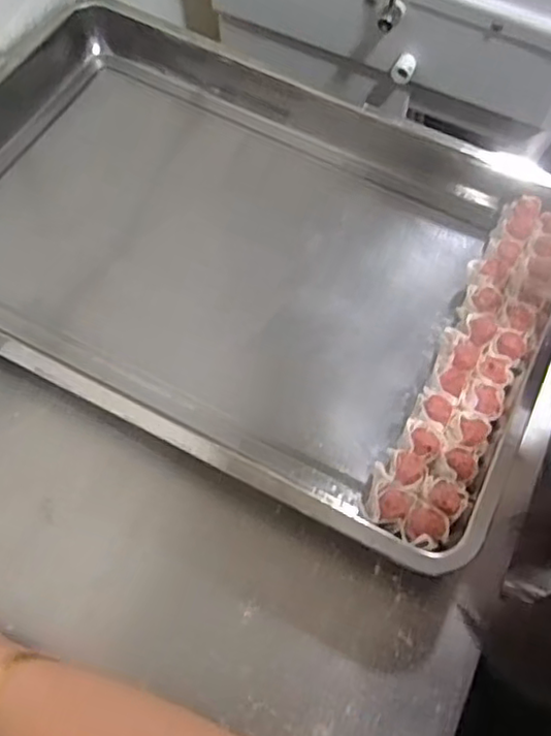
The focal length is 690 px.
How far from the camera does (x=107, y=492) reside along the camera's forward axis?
21.65 inches

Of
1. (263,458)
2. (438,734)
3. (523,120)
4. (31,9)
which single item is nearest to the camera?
(438,734)

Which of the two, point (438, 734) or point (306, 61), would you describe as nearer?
point (438, 734)

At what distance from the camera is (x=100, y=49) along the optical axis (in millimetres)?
747

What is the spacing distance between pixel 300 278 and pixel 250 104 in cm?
21.0

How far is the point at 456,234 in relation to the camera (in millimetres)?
662

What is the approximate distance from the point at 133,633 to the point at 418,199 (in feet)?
1.54

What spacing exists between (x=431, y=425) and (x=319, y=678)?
0.20 meters

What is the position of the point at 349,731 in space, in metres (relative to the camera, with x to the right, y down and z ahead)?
(0.052, 0.251, 0.481)

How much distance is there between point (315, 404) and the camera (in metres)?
0.59

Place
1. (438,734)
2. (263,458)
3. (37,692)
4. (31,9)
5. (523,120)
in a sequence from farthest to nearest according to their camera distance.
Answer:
(523,120) → (31,9) → (263,458) → (438,734) → (37,692)

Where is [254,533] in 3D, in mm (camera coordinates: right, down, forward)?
(-16, 129, 545)

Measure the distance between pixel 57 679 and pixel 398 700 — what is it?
237mm

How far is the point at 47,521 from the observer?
1.756 ft

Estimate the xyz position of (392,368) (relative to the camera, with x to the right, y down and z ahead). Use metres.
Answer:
(0.105, 0.000, 0.604)

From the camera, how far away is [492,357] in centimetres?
56.8

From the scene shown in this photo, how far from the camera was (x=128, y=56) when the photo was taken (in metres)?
0.76

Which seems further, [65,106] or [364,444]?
[65,106]

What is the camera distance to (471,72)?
2.533 ft

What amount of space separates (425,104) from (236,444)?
527 millimetres

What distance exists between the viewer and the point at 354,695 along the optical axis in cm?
49.1

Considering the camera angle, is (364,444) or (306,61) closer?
(364,444)

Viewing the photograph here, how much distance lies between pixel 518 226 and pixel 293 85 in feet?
0.87
